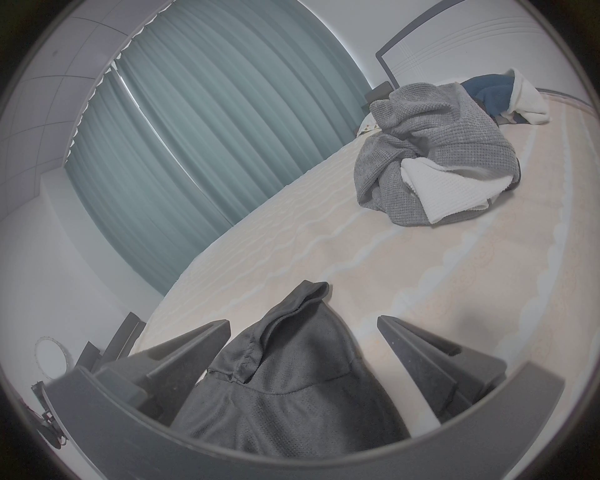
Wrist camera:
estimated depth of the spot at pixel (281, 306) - 6 inches.
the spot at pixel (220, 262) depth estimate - 21 inches.
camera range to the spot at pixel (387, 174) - 7 inches.
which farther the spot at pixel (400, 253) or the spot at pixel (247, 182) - The spot at pixel (247, 182).
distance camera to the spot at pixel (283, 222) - 17 inches.
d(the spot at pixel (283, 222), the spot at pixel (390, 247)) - 12 inches.
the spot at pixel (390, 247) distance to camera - 6 inches.
